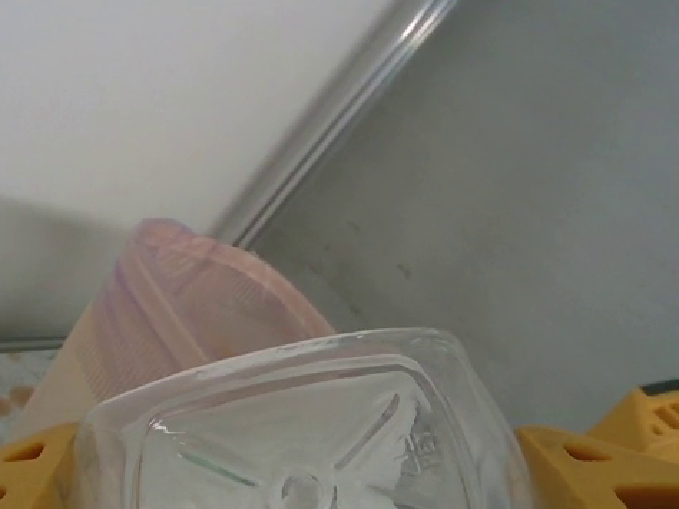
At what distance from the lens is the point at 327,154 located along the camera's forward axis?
2.964 feet

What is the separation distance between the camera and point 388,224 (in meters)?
0.885

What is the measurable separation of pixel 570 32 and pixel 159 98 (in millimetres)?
571

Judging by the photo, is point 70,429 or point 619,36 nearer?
point 70,429

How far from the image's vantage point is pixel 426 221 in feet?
2.836

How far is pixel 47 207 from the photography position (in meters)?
0.632

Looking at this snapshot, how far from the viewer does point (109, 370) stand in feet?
1.353

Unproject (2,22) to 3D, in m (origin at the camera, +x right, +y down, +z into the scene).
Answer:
(-0.288, -0.198, 0.455)

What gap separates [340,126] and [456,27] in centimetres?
22.8

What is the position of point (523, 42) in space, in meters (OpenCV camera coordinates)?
(0.264, -0.306, 0.826)

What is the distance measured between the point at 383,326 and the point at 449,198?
0.217 m

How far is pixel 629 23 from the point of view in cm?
77.7

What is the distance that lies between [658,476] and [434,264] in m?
0.787

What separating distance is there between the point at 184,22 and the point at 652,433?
573 mm

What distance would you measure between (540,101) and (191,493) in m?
0.839

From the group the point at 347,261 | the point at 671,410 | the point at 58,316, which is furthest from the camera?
the point at 347,261

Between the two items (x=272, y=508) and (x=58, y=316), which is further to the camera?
(x=58, y=316)

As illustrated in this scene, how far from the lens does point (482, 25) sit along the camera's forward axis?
0.849m

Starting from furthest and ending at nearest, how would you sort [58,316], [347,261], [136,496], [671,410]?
1. [347,261]
2. [58,316]
3. [671,410]
4. [136,496]

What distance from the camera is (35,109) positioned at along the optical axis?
0.534m

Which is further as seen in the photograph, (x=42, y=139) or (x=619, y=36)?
(x=619, y=36)

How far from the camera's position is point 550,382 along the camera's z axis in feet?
2.573

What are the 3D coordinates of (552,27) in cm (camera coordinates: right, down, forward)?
(30.0, -32.1, 81.3)
